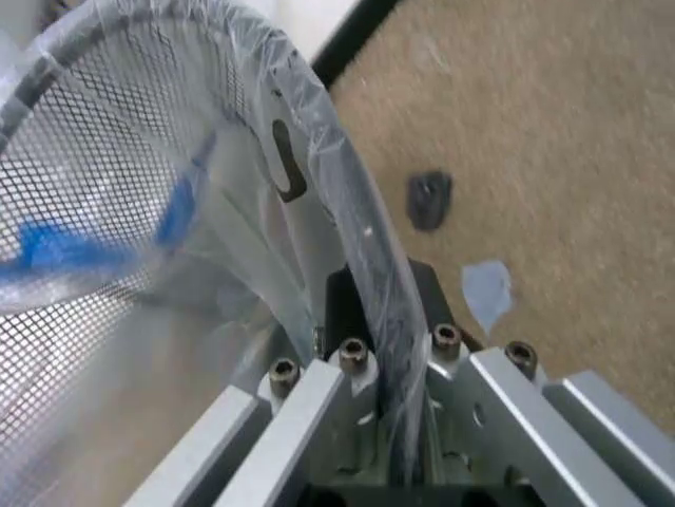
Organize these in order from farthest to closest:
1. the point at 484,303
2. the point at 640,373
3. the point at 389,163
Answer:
the point at 389,163
the point at 484,303
the point at 640,373

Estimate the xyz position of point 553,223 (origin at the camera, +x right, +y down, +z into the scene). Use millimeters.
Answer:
(230, -28, 358)

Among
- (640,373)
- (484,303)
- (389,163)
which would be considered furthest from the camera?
(389,163)

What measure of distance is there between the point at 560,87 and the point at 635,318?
196 millimetres

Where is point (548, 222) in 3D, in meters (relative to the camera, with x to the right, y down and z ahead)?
(0.227, -0.029, 0.361)

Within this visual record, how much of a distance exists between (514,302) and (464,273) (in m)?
0.057

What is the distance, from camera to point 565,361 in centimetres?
33.3

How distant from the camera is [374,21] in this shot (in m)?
0.502

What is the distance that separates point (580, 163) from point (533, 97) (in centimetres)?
7.8

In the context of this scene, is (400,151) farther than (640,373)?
Yes

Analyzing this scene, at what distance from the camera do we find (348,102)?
0.522m

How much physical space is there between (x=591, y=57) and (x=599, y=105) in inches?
1.71

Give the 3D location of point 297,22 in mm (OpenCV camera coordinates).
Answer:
(-50, -238, 457)

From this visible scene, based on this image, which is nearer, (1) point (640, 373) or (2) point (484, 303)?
(1) point (640, 373)

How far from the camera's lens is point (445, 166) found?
1.411ft

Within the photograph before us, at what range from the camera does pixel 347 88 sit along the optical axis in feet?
1.726

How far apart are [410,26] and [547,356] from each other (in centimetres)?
36.7

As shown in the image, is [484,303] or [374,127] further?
[374,127]

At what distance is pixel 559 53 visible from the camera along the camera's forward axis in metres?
0.381

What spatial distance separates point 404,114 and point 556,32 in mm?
184

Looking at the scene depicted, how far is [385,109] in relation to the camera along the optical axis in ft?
1.599

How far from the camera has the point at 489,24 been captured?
0.428 m

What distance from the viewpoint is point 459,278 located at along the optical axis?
40.0 centimetres
